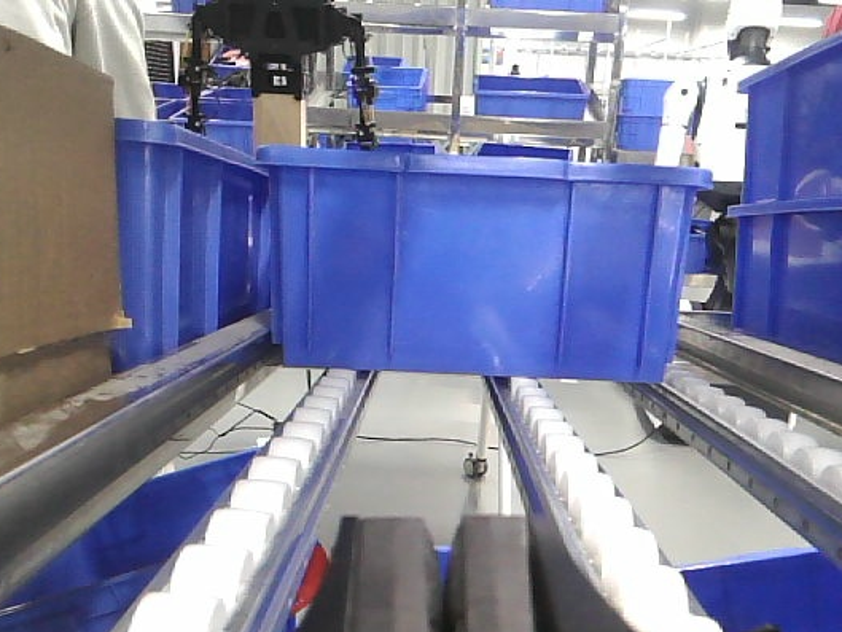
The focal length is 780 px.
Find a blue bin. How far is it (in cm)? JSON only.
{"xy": [483, 263], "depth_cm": 61.6}
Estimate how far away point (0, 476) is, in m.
0.291
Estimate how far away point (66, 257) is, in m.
0.419
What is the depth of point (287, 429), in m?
0.529
